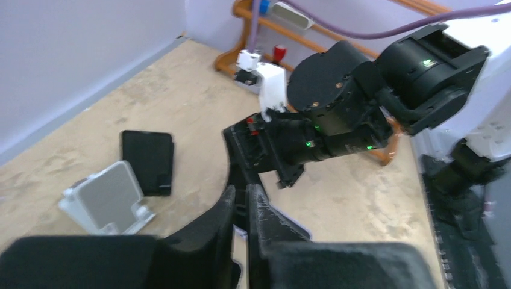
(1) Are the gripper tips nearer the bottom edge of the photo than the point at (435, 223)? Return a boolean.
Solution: False.
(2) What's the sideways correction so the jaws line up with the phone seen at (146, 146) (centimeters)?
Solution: Just about 14.9 cm left.
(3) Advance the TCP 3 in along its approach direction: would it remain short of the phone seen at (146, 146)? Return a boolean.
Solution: true
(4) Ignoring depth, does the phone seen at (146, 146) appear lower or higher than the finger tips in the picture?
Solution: The phone seen at (146, 146) is higher in the picture.
